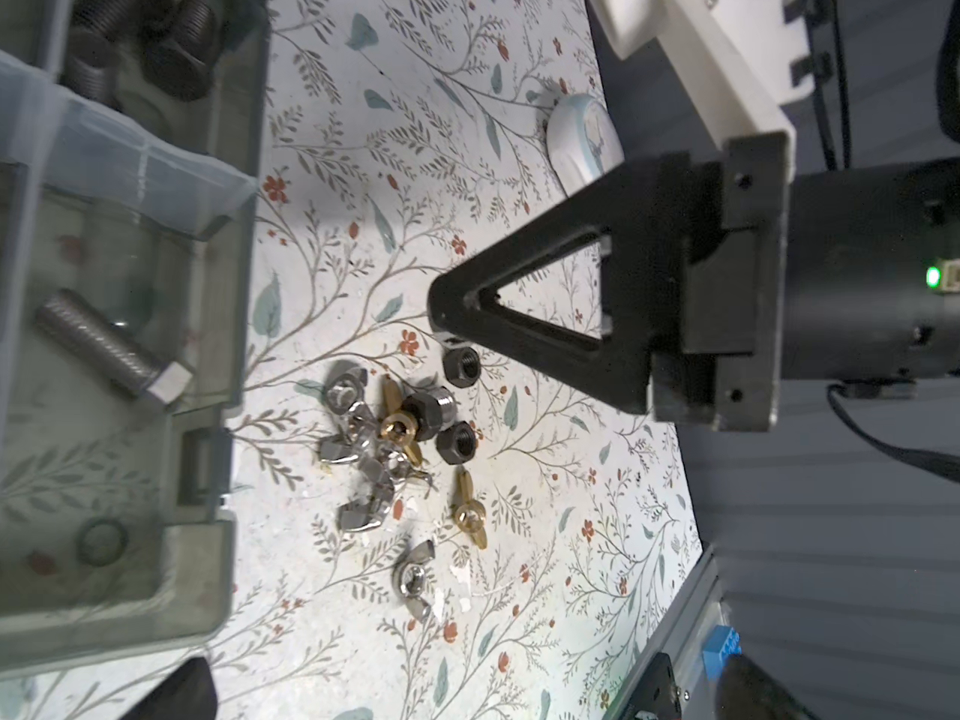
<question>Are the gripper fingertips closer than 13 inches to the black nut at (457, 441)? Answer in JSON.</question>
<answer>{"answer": true}</answer>
